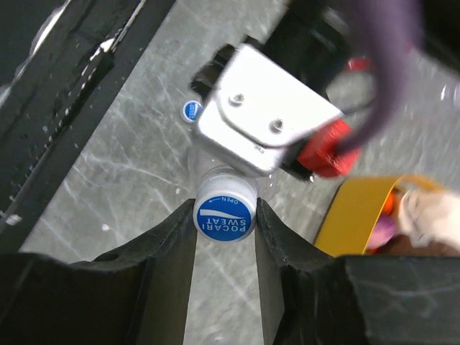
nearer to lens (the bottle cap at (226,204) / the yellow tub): the bottle cap
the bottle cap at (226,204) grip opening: 27 millimeters
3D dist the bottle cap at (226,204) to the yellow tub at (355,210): 367 millimeters
